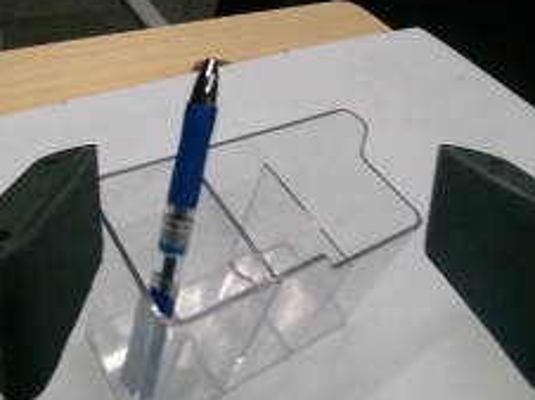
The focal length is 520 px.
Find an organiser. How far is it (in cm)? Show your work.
Pixel: (304, 226)
Endpoints: (88, 329), (371, 166)
Apparent span = sqrt((371 - 88)^2 + (329 - 166)^2) = 327 px
Real span ≈ 14.6 cm
Depth = focal length * real span / apparent span = 520 * 14.6 / 327 = 23.2 cm
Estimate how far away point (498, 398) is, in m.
0.265
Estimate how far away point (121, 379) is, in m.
0.212
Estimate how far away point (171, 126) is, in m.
0.356
